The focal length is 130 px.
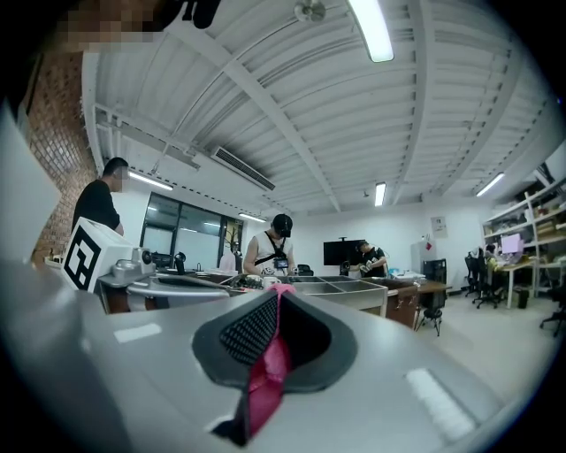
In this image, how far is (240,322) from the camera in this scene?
6.4 cm

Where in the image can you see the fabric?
(268,376)

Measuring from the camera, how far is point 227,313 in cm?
6.8
